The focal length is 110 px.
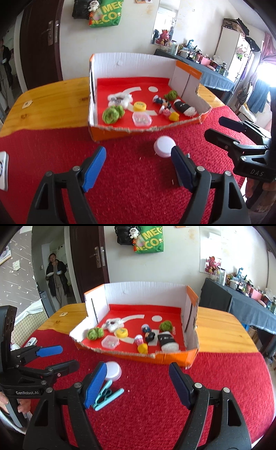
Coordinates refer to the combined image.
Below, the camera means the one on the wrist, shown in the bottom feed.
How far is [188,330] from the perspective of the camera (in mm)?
247

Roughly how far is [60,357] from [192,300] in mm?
361

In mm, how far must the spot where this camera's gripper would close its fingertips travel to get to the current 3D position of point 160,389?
75

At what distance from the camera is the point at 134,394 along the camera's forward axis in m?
0.159

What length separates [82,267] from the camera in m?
1.097

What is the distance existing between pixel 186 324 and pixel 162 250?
41.78 inches

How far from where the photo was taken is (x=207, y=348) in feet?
0.735

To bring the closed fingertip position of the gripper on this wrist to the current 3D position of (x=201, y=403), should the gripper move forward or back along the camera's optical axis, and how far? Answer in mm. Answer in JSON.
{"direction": "back", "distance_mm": 80}

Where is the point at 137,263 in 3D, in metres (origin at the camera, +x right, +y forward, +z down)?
(0.009, 1.113, -0.900)

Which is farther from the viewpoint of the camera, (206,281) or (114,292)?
(206,281)

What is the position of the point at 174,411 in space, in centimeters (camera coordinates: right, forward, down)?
(5.9, 12.8, 11.9)

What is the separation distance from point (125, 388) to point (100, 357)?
0.314 feet

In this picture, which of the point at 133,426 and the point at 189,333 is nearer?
the point at 133,426

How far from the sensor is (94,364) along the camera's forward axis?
8.32 inches

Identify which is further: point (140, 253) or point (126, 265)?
point (126, 265)

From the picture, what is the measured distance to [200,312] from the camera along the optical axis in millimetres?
367

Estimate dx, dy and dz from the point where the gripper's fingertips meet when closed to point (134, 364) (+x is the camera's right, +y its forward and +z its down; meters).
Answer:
(-0.007, 0.077, 0.021)

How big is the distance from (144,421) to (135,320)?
10.66 inches

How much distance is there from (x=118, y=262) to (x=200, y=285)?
3.640ft

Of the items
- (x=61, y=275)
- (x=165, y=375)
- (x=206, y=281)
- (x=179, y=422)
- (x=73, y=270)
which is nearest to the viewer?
(x=179, y=422)

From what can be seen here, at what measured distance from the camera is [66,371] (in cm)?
11.4

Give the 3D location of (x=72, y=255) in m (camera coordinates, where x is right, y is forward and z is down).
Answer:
(-0.989, 1.053, -1.249)

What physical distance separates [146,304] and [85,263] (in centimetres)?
127.1

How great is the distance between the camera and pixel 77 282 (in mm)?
1394

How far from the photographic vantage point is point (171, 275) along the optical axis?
1112 millimetres

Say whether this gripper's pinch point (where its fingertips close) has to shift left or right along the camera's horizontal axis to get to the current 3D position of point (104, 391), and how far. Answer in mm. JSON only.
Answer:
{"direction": "left", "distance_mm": 56}

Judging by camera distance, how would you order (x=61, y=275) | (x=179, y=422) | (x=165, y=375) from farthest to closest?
(x=61, y=275) → (x=165, y=375) → (x=179, y=422)
